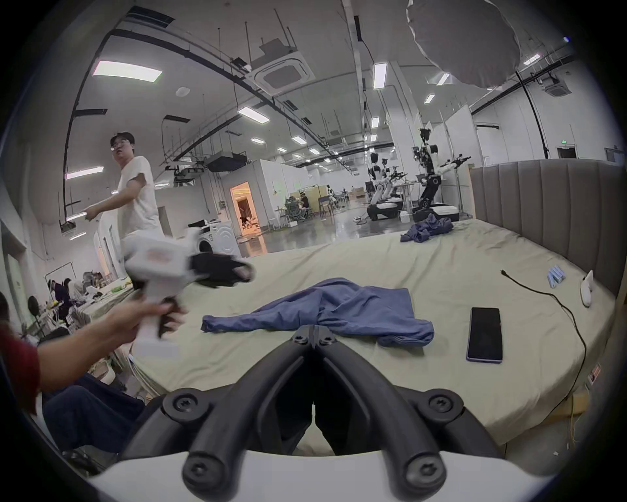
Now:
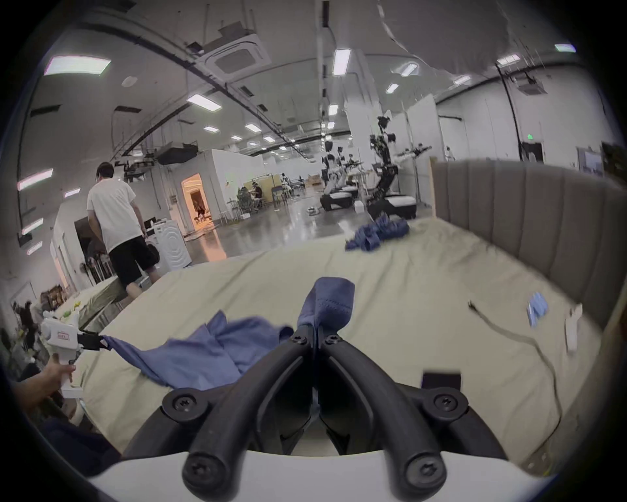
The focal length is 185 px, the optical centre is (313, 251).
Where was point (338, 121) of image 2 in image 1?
[380, 133]
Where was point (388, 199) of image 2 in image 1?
[433, 208]
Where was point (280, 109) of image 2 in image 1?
[324, 123]
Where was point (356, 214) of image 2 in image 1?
[401, 223]
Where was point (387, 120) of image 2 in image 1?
[428, 131]
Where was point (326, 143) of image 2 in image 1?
[372, 155]
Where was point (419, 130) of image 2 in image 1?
[458, 141]
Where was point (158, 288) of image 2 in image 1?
hidden
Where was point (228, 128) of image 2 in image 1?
[274, 140]
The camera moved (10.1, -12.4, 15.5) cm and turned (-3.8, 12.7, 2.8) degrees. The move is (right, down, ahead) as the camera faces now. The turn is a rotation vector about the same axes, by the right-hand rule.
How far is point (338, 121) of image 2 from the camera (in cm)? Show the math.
Same point in image 1: (380, 133)
Lens distortion: too large to triangulate
Estimated depth ≈ 671.4 cm
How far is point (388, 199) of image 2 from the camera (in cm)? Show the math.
Same point in image 1: (433, 208)
Lens distortion: too large to triangulate
Estimated depth ≈ 233.1 cm
